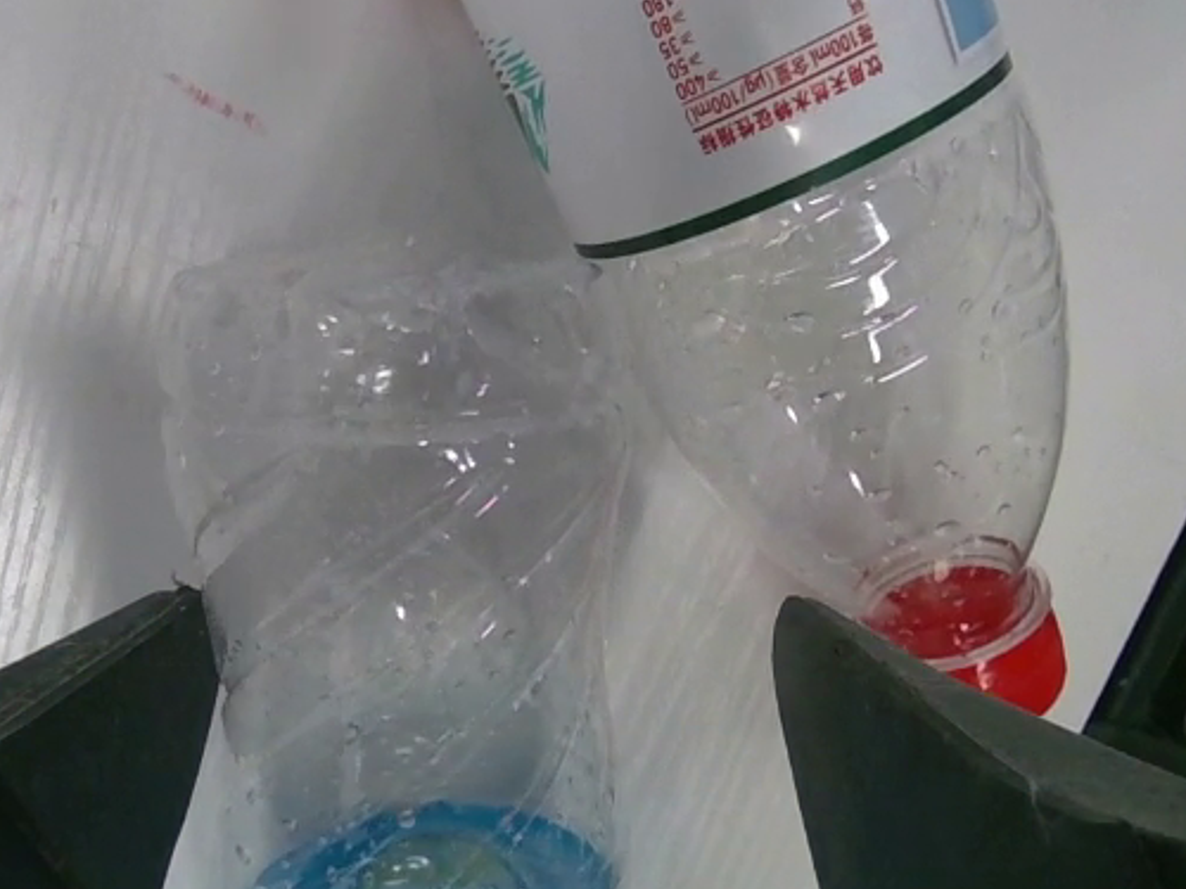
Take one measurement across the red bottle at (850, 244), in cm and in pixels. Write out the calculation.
Real size ≈ 5.6 cm
Edge pixels: (618, 312), (1044, 189)
Size in the image = √((1044 − 618)² + (312 − 189)²) = 443 px
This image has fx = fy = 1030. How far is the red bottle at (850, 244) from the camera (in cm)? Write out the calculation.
Distance = focal length × real size / size in the image = 1030 × 5.6 / 443 = 13.0 cm
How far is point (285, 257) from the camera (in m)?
0.165
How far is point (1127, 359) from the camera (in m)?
0.208
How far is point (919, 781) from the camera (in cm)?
9.4
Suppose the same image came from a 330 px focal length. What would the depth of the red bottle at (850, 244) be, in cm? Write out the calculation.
Distance = focal length × real size / size in the image = 330 × 5.6 / 443 = 4.2 cm
